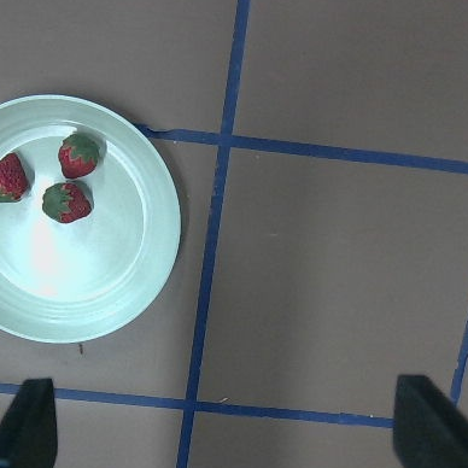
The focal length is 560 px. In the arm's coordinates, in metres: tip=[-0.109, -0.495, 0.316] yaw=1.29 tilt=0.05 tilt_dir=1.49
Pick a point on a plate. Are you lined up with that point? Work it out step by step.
Plate: pixel (100, 297)
Going straight down, the gripper lands at: (187, 223)
Offset right in the picture: about -0.074 m
Offset up in the picture: about -0.060 m
Picture right, in the arm's axes = (cos(yaw), sin(yaw)) = (cos(1.29), sin(1.29)) = (0.277, 0.961)
Picture up, in the arm's axes = (-sin(yaw), cos(yaw)) = (-0.961, 0.277)
Move = offset right * picture right + offset up * picture up = -0.074 * (0.277, 0.961) + (-0.060) * (-0.961, 0.277) = (0.037, -0.088) m
New position = tip + move = (-0.109, -0.495) + (0.037, -0.088) = (-0.072, -0.583) m
Distance to move = sqrt(0.037^2 + (-0.088)^2) = 0.095 m
Lined up (within 0.02 m)? 0.095 >= 0.02, so no
